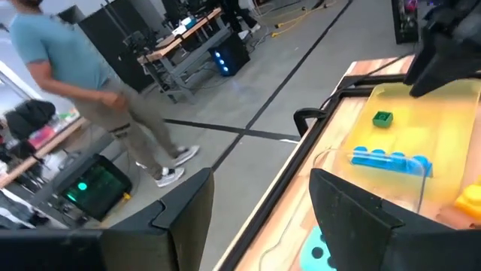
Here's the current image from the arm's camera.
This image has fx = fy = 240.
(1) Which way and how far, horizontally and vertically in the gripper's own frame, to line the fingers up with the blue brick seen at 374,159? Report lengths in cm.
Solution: 23.8 to the right; 13.8 down
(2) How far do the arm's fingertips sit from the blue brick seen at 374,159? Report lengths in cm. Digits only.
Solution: 42.1
